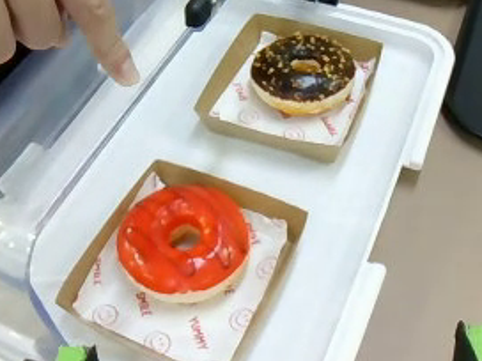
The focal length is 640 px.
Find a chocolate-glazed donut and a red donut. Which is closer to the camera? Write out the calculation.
Chocolate-glazed donut: at (302, 73), depth ≈ 56.1 cm
Red donut: at (183, 238), depth ≈ 46.3 cm
Comparison: 46.3 < 56.1
Answer: red donut
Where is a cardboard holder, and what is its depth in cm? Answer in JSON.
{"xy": [367, 50], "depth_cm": 59.3}
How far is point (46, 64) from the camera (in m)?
0.352
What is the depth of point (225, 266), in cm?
43.5
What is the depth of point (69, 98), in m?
0.328
